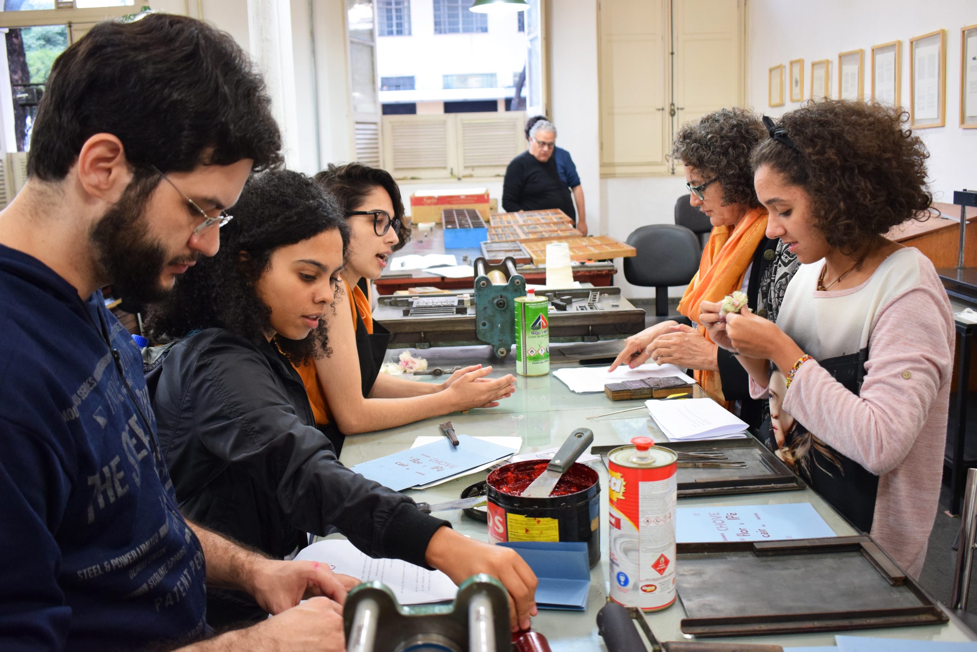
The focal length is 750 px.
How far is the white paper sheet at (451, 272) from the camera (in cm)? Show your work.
Edges: (423, 271), (473, 268)
Real span ≈ 28.3 cm
Span in pixels = √((473 − 423)² + (271 − 268)²) = 50 px
Distance from the camera = focal length × real span ÷ span in pixels = 750 × 28.3 ÷ 50 = 424.5 cm
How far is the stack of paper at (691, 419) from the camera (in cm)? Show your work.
Edges: (658, 427), (746, 423)
Real span ≈ 22.8 cm
Span in pixels = √((746 − 658)² + (427 − 423)²) = 88 px
Distance from the camera = focal length × real span ÷ span in pixels = 750 × 22.8 ÷ 88 = 194.3 cm
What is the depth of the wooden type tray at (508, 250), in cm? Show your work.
Edges: (481, 252), (528, 253)
Real span ≈ 28.2 cm
Span in pixels = √((528 − 481)² + (253 − 252)²) = 47 px
Distance from the camera = focal length × real span ÷ span in pixels = 750 × 28.2 ÷ 47 = 450.0 cm
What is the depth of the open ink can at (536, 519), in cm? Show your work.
Edges: (488, 513), (599, 513)
Real span ≈ 17.6 cm
Span in pixels = 599 − 488 = 111 px
Distance from the camera = focal length × real span ÷ span in pixels = 750 × 17.6 ÷ 111 = 118.9 cm
